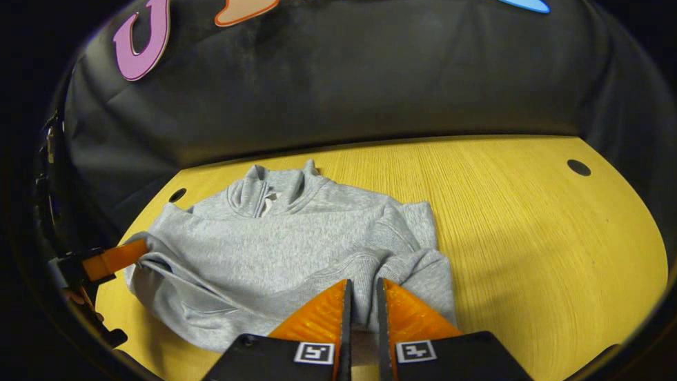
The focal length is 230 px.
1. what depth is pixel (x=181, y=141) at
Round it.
42 centimetres.
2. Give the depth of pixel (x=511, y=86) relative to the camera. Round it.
26 centimetres or so.
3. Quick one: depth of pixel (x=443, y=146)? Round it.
About 34 centimetres.
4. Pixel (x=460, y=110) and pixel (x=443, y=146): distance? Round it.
Roughly 8 centimetres in a straight line.
